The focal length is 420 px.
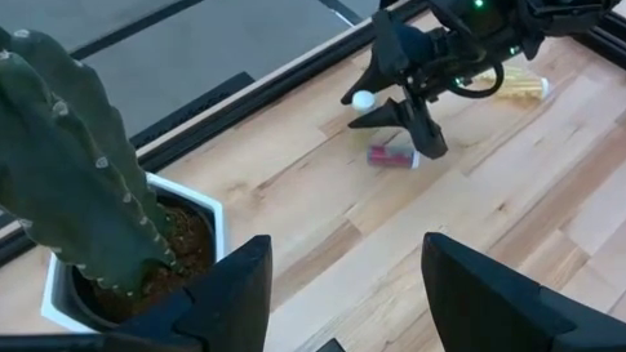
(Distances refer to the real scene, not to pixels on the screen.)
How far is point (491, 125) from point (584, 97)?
151 mm

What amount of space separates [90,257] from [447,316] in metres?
0.200

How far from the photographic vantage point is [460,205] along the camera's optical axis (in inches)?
19.49

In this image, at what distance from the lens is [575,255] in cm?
46.2

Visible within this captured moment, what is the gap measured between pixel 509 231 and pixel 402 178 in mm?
135

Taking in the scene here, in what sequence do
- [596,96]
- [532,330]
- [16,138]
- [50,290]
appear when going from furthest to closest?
[596,96], [50,290], [16,138], [532,330]

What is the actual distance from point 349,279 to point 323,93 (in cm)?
26.6

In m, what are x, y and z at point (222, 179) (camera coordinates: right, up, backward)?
(-0.111, -0.005, -0.512)

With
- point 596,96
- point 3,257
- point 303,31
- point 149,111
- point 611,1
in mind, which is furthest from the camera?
point 303,31

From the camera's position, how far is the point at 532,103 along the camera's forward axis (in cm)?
57.7

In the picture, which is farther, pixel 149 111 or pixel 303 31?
pixel 303 31

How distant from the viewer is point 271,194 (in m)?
0.502

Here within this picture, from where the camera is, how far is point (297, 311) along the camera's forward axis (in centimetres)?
43.0

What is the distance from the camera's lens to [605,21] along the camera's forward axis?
2.111 ft

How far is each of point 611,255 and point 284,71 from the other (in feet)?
1.500

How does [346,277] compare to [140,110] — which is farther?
[140,110]

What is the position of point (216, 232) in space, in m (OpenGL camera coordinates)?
(-0.076, -0.045, -0.329)

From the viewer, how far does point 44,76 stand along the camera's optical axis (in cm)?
14.6

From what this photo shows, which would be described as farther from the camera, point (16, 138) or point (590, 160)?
point (590, 160)

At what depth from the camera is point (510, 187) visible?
1.667ft

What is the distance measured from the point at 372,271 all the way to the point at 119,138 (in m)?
0.325

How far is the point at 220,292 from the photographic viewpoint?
0.072 m

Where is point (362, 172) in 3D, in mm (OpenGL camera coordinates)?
(60, 5, -518)
